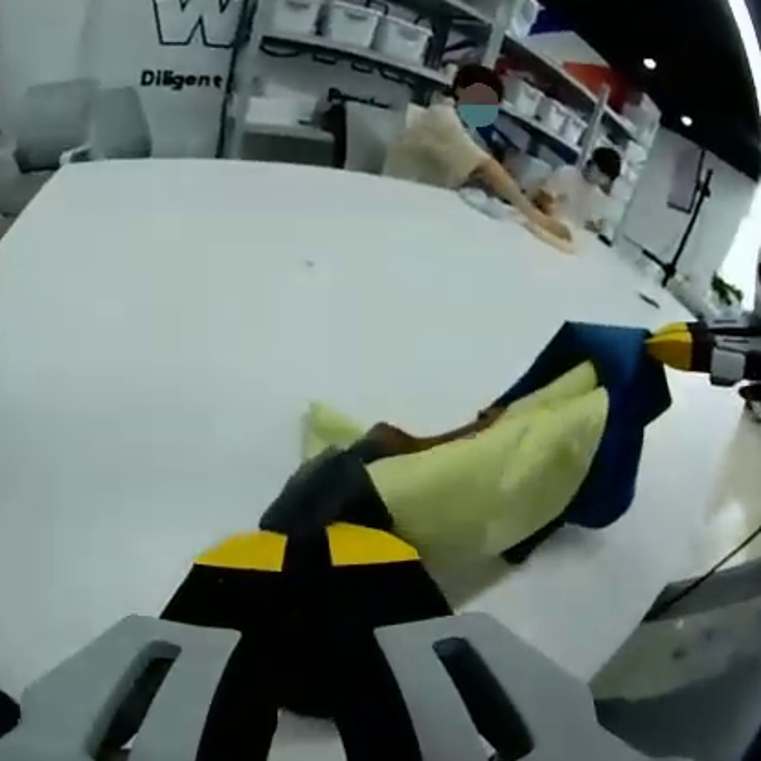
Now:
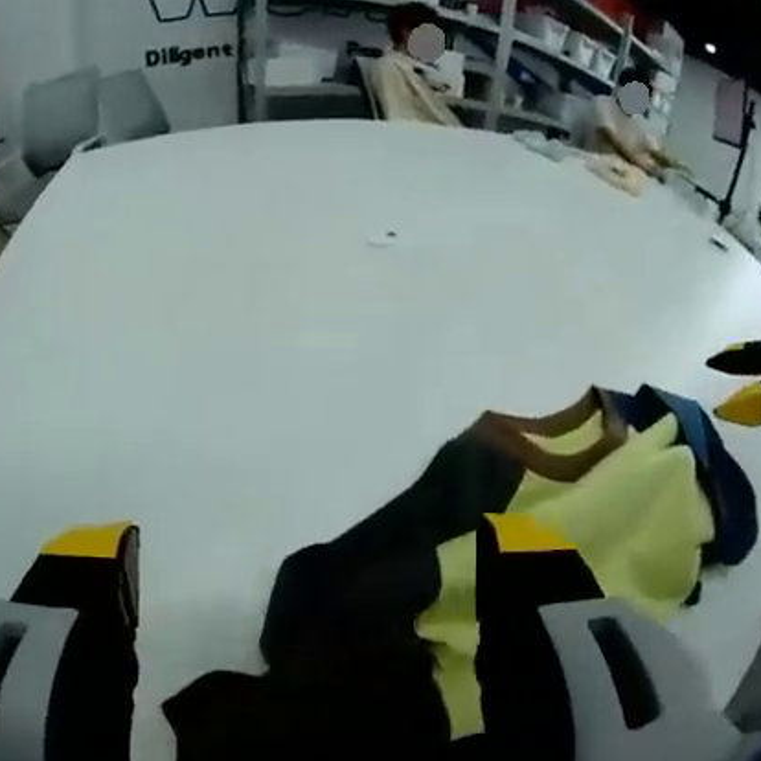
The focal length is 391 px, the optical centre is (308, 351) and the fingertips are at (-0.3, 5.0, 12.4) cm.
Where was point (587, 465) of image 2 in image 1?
[438, 443]
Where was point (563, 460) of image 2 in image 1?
[418, 436]
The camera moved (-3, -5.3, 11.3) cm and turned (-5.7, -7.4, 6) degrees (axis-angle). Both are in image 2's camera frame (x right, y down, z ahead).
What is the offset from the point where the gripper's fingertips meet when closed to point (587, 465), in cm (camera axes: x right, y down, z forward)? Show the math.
Same point in image 1: (438, 443)
Lens distortion: too large to triangulate
Depth by eye ≈ 19.4 cm
Right of the camera ≈ 17.7 cm
Down from the camera ≈ 7.3 cm
Offset = (right, down, depth) − fingertips = (17.7, 7.3, 19.4) − (-0.3, 5.0, 12.4) = (18.0, 2.3, 7.0) cm
Is that point where the fingertips would close? no
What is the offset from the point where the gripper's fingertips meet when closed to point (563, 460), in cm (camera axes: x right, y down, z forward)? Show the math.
Same point in image 1: (418, 436)
Lens distortion: too large to triangulate
Depth by eye ≈ 19.9 cm
Right of the camera ≈ 15.9 cm
Down from the camera ≈ 6.8 cm
Offset = (right, down, depth) − fingertips = (15.9, 6.8, 19.9) − (-0.3, 5.0, 12.4) = (16.2, 1.8, 7.5) cm
Is that point where the fingertips would close? no
